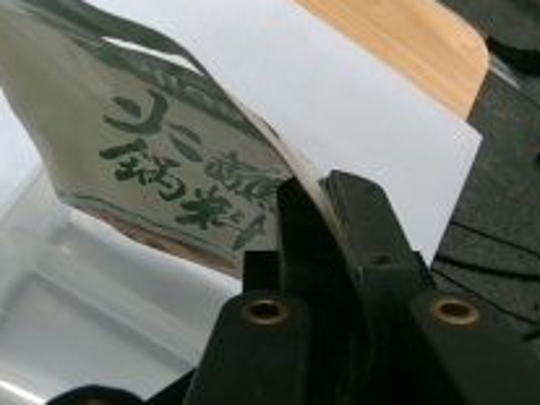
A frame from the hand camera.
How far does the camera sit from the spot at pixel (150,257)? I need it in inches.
10.8
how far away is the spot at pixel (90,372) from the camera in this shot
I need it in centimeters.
25.4
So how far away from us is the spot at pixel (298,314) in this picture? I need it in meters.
0.071
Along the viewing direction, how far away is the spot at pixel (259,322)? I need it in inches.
2.7
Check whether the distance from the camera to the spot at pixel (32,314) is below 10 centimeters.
No
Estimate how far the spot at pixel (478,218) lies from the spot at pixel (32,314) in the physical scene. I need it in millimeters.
982
